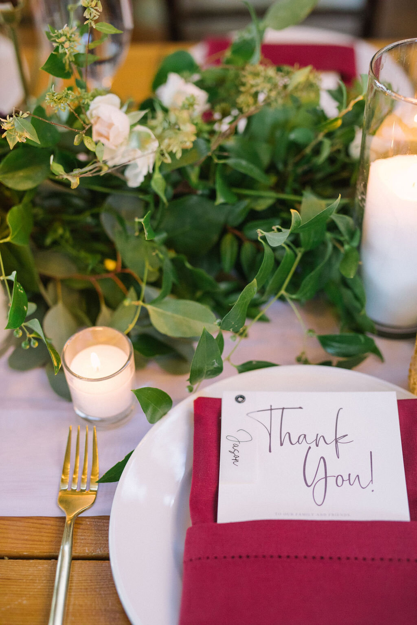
Q: What length does the thank you card have? Answer in millimetres.
A: About 121 mm
Q: What distance is the thank you card from the camera at? Answer in millimetres.
A: About 473 mm
Q: open gripper how much for the glass votive holder at (99, 374)? Answer in millimetres.
A: About 50 mm
Q: Quick check: width of the white rose at (135, 155)? Answer in millimetres.
A: About 45 mm
Q: Bigger object, the glass votive holder at (99, 374) or the fork tine at (85, 464)? answer pls
A: The glass votive holder
Q: What's the camera's distance to the white rose at (135, 155)? Answer in millimetres.
A: About 518 mm
